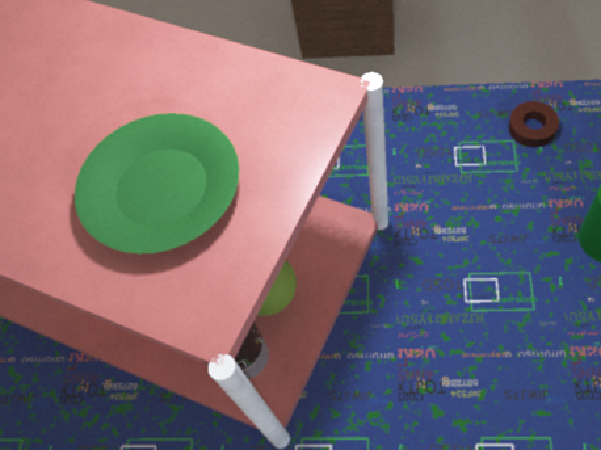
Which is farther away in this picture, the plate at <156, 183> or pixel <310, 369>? pixel <310, 369>
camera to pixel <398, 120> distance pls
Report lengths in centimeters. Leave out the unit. 96.6
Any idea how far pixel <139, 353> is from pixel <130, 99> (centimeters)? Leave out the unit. 32.0
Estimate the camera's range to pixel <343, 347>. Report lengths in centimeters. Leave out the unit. 81.0
